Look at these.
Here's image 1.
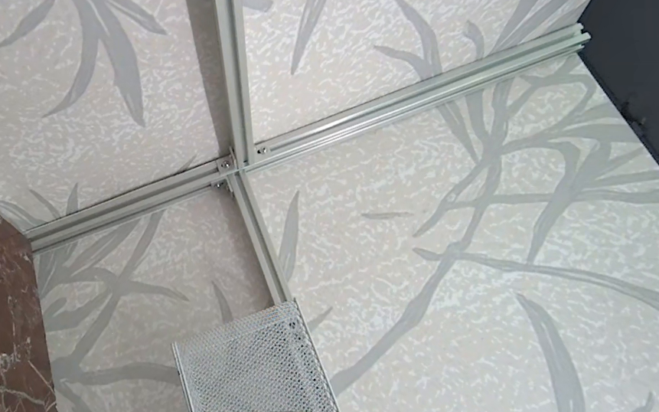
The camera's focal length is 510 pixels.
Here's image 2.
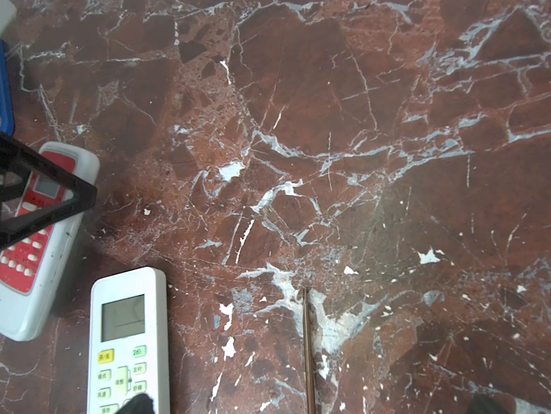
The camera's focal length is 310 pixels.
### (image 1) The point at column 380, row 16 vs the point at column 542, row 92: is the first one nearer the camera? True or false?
true

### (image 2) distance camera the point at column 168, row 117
approximately 11.6 in

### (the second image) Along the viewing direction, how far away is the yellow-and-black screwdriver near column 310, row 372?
approximately 7.1 in

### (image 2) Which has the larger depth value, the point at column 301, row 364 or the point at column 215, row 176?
the point at column 215, row 176

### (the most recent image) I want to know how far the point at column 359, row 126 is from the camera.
approximately 9.0 in

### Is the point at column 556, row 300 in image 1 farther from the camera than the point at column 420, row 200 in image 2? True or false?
true

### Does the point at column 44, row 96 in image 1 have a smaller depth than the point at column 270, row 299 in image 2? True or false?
false

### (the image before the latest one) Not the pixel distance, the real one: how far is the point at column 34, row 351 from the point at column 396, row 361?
approximately 20.4 in

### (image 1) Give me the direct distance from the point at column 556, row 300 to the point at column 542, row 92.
approximately 12.8 in

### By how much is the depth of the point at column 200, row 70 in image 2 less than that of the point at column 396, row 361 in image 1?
19.2 in

